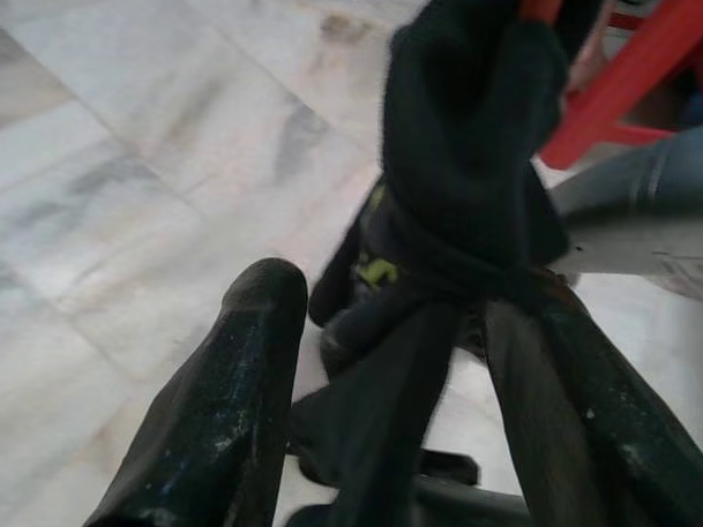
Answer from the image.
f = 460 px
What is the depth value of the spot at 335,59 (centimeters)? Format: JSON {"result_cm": 97.9}
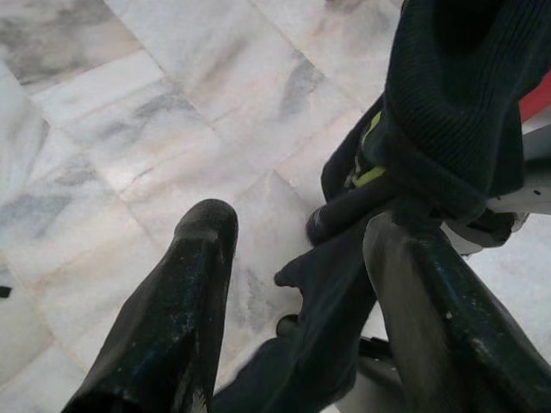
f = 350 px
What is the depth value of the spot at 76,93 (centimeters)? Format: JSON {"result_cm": 83.3}
